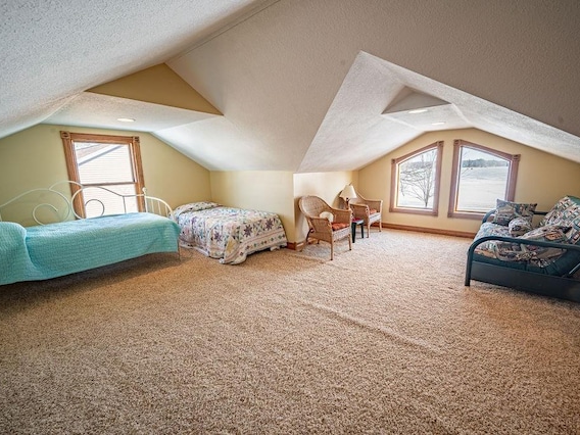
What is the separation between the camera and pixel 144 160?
14.8 ft

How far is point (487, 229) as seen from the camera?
373 cm

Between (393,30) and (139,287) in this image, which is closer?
(393,30)

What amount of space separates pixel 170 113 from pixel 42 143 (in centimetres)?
180

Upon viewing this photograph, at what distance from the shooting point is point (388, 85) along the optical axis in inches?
112

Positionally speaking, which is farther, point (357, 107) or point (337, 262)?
point (337, 262)

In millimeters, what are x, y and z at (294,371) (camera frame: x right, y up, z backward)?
(28, -993, -1766)

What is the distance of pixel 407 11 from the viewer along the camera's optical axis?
5.81ft

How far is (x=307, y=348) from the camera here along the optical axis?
1.98 metres

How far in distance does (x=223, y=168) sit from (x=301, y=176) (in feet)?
5.55

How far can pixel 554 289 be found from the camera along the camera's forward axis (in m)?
2.49

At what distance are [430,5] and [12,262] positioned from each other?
12.7 ft

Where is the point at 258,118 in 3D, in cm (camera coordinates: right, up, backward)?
(-38, 119, -330)

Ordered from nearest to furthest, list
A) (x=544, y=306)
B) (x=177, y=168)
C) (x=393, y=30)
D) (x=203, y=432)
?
(x=203, y=432), (x=393, y=30), (x=544, y=306), (x=177, y=168)

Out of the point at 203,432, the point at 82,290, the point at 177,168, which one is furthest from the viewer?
the point at 177,168

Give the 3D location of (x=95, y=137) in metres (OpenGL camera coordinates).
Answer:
(-2.86, 1.18, -3.96)

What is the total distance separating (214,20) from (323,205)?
10.0 feet

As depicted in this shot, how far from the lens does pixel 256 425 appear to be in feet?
4.59

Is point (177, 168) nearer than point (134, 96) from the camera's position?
No

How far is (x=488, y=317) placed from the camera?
2344 mm

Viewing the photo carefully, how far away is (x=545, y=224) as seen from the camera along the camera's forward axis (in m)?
3.52

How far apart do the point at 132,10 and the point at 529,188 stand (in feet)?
17.8

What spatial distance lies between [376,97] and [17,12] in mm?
2884
